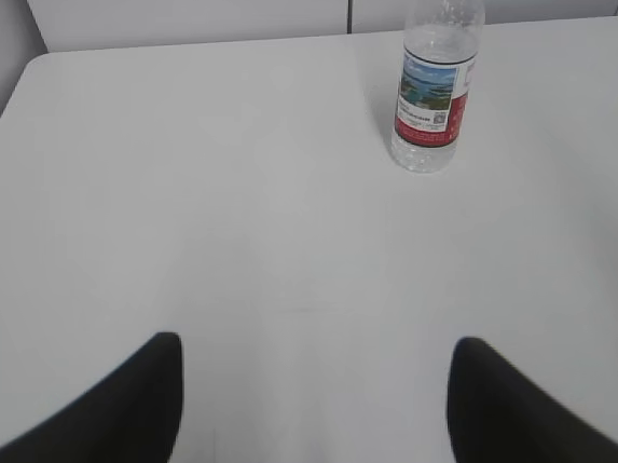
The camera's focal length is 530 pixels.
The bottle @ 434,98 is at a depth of 44.6 centimeters.
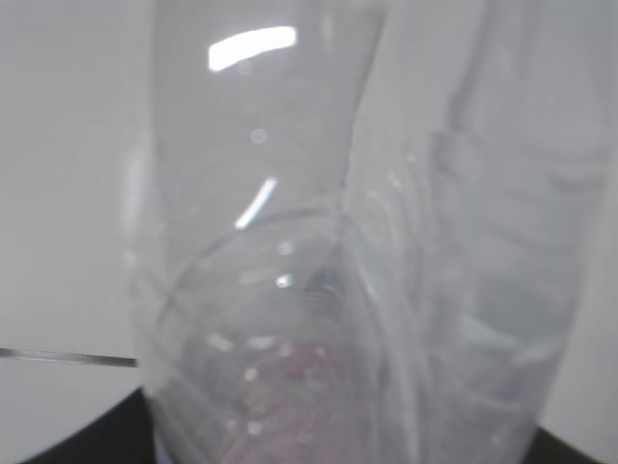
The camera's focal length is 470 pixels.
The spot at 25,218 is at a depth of 34.7 centimeters.
